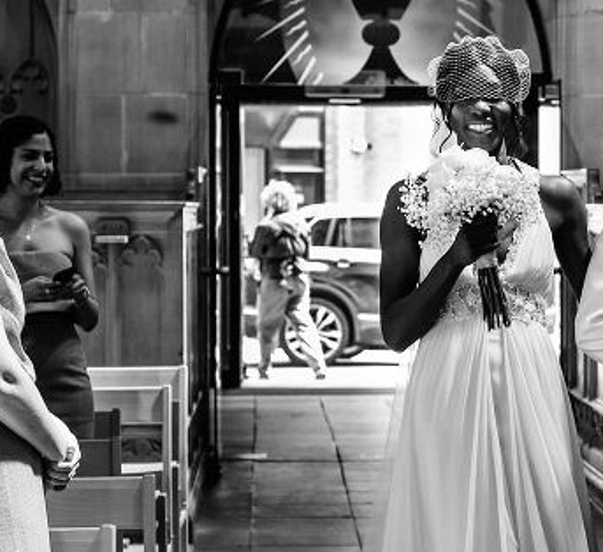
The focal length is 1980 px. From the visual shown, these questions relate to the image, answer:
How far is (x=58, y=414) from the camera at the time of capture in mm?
6248

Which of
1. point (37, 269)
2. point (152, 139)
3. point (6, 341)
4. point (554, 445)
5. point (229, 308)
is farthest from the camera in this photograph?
point (229, 308)

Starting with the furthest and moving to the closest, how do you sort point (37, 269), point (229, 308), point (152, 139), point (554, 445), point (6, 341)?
point (229, 308) > point (152, 139) > point (37, 269) > point (554, 445) > point (6, 341)

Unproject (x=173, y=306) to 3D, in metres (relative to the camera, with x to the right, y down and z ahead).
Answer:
(-0.65, 0.16, 10.11)

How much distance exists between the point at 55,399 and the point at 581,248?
224 cm

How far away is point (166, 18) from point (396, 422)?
6.68 metres

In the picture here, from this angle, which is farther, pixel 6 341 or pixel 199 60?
pixel 199 60

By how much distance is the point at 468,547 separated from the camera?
428 cm

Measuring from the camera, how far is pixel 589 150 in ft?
37.1

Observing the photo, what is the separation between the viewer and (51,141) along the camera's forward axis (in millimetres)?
6361

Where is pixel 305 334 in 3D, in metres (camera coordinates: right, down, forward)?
(0.03, 0.46, 15.59)

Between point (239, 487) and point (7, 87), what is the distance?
2.98m

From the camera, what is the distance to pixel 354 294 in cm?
1691

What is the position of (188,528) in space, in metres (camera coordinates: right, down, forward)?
(-0.47, 1.06, 8.36)

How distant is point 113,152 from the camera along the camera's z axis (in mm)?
11169

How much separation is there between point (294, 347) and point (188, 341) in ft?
19.5

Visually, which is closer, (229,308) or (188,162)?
(188,162)

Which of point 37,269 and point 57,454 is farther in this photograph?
point 37,269

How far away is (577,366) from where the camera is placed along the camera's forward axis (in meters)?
10.8

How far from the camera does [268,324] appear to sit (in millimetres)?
15627

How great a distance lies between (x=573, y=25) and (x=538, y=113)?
70cm

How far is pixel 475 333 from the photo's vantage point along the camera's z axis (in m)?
4.45

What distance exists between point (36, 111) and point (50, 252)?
5296 mm
